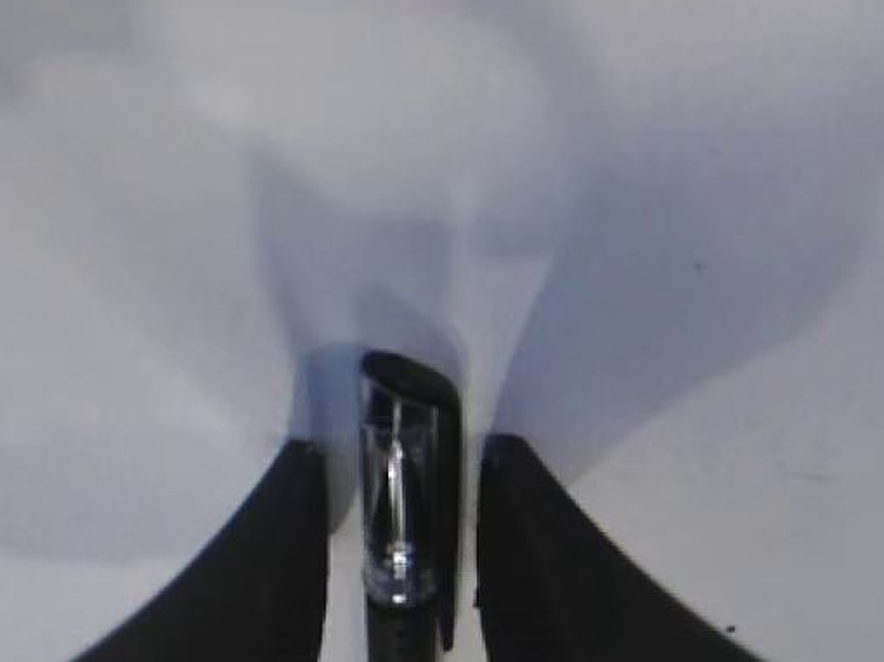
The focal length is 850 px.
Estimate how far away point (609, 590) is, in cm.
8.0
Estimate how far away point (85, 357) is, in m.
0.114
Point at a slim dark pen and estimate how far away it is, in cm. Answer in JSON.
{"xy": [411, 439], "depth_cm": 10.9}
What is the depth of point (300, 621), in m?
0.094
